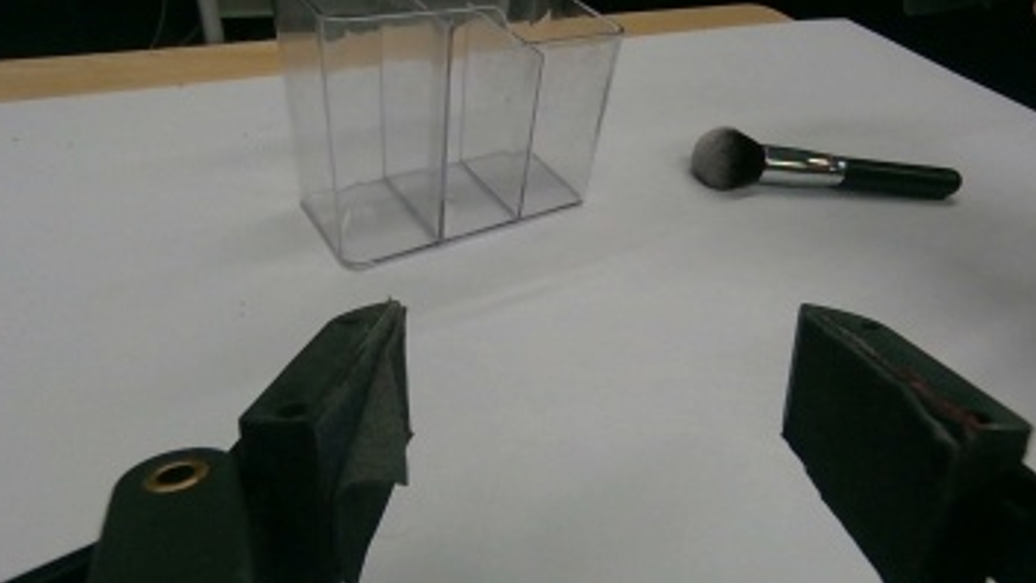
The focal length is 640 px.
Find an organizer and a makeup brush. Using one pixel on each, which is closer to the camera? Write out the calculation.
Organizer: pixel (445, 60), depth ≈ 22.1 cm
Makeup brush: pixel (737, 163), depth ≈ 34.2 cm
Compare the depths: 22.1 < 34.2
Closer to the camera: organizer
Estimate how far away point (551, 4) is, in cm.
29.0
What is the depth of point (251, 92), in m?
0.359
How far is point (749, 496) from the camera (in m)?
0.212
